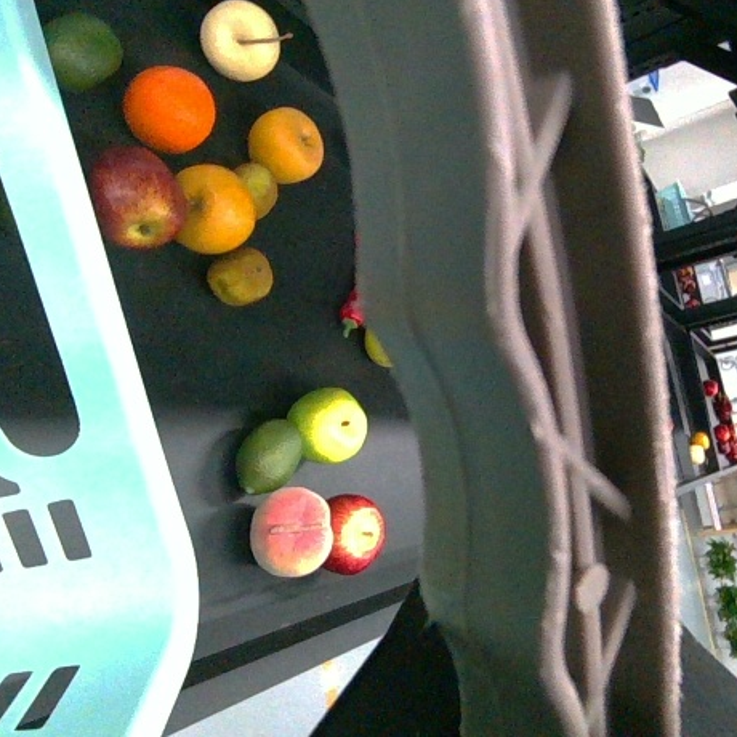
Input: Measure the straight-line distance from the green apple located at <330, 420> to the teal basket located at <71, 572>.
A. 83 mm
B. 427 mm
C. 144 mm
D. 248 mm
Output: B
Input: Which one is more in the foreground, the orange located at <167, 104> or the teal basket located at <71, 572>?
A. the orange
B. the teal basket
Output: B
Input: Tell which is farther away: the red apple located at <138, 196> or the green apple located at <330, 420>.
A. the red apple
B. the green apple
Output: B
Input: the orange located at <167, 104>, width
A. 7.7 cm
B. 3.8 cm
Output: A
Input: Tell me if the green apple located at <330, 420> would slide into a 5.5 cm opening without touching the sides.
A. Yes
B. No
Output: B
